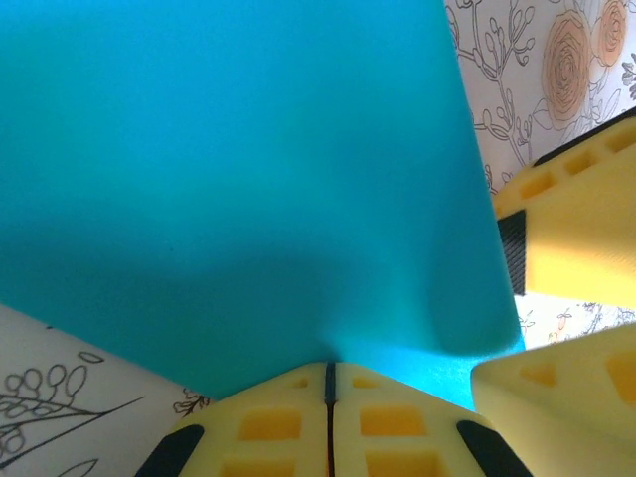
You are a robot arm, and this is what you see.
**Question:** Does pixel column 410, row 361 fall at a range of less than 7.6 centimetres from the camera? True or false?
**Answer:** False

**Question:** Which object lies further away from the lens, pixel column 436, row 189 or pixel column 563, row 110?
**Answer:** I think pixel column 563, row 110.

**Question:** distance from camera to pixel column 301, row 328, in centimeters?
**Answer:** Depth: 8.5 centimetres.

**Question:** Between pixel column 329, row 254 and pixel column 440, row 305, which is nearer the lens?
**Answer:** Pixel column 329, row 254, by the look of it.

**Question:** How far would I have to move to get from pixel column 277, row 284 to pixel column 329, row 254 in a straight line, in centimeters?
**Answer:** Roughly 1.4 centimetres in a straight line.

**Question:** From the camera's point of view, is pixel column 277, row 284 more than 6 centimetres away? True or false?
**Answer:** True

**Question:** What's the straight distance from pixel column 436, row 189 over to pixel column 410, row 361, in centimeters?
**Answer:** approx 4.7 centimetres

